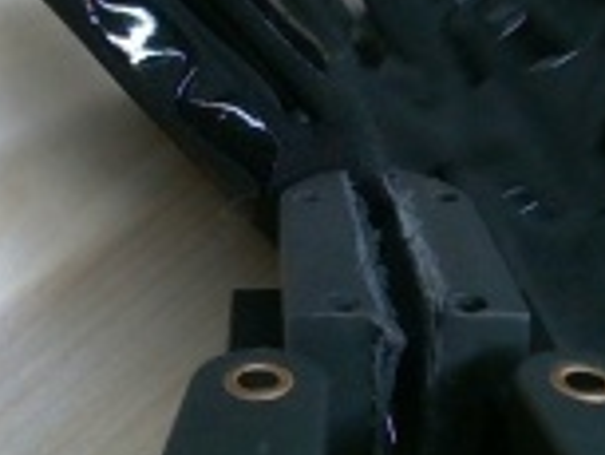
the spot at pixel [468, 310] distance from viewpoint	8.3cm
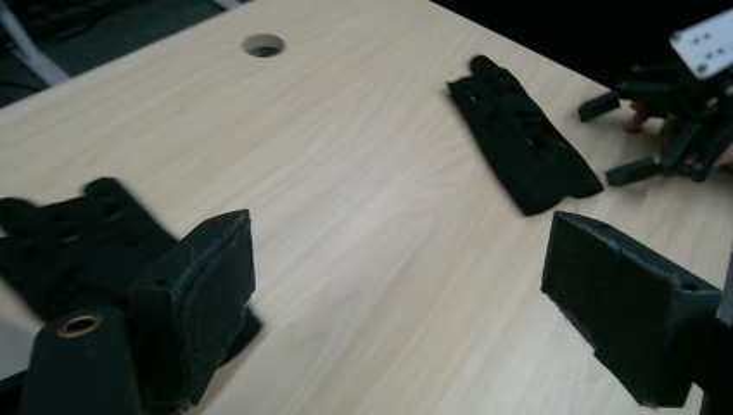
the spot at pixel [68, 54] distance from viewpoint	143.0cm
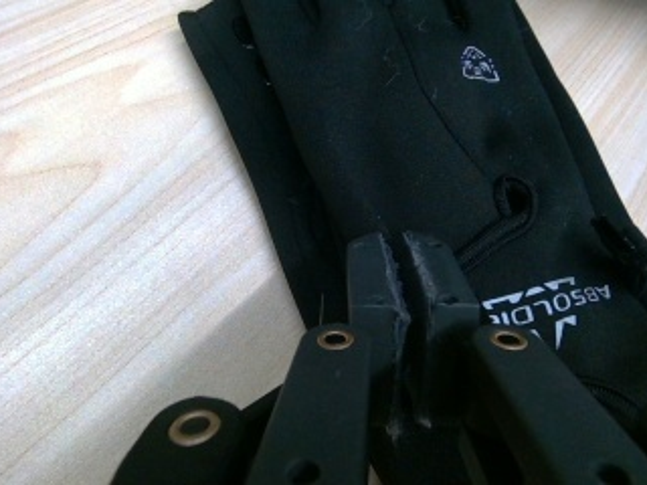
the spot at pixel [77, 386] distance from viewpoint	10.6cm
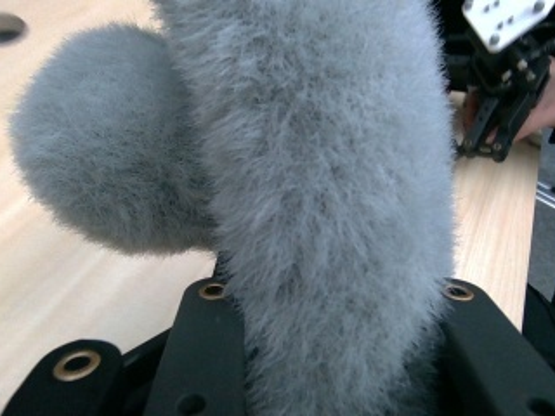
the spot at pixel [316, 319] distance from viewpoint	6.4cm
